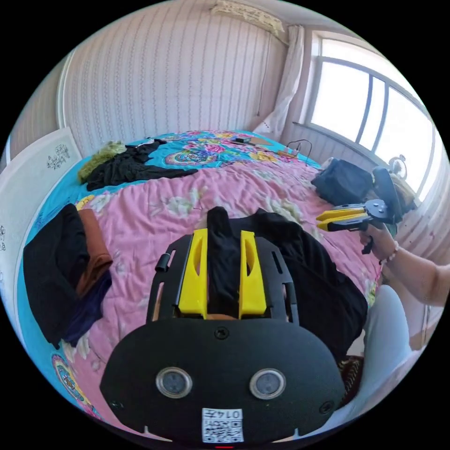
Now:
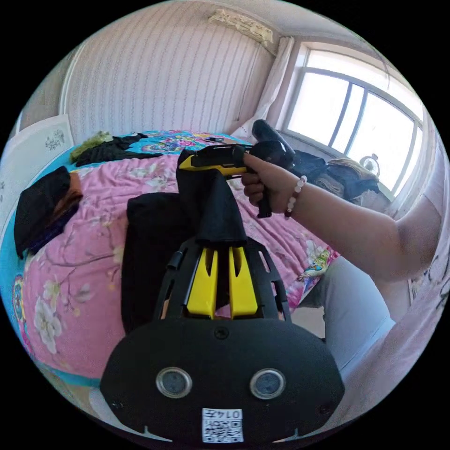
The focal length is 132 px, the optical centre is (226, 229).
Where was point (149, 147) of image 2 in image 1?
[174, 157]
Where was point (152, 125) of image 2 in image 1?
[167, 127]
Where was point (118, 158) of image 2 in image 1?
[140, 177]
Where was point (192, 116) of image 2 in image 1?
[210, 113]
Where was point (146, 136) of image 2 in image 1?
[164, 142]
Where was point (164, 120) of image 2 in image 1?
[179, 120]
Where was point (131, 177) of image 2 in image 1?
[172, 215]
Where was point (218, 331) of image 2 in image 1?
on the gripper
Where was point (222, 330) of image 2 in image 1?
on the gripper
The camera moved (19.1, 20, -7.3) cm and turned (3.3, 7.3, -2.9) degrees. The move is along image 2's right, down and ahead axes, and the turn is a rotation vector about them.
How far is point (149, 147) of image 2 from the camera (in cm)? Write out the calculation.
Match in image 1: (174, 157)
Lens distortion: too large to triangulate
Depth by eye ≈ 85.5 cm
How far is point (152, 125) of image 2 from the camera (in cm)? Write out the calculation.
Match in image 1: (167, 127)
Lens distortion: too large to triangulate
Depth by eye ≈ 138.6 cm
